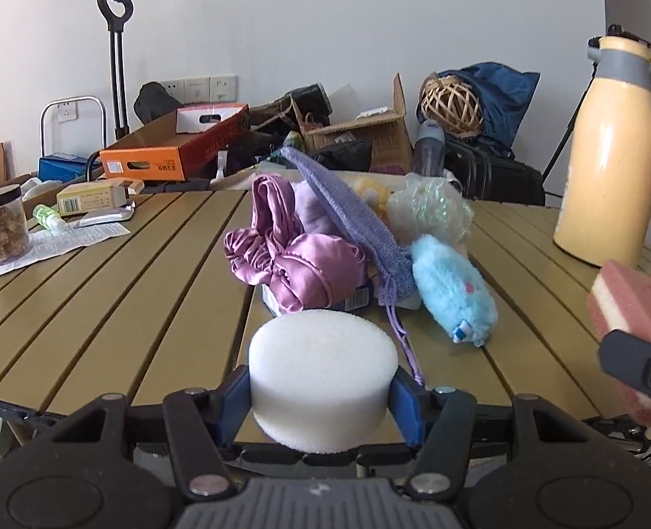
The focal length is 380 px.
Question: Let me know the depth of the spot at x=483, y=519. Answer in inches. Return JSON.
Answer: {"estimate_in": 1.8}

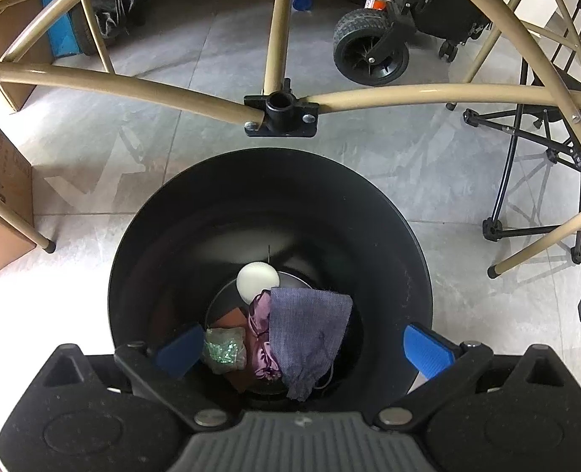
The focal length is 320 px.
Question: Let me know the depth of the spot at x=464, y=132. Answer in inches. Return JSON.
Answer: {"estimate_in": 25.3}

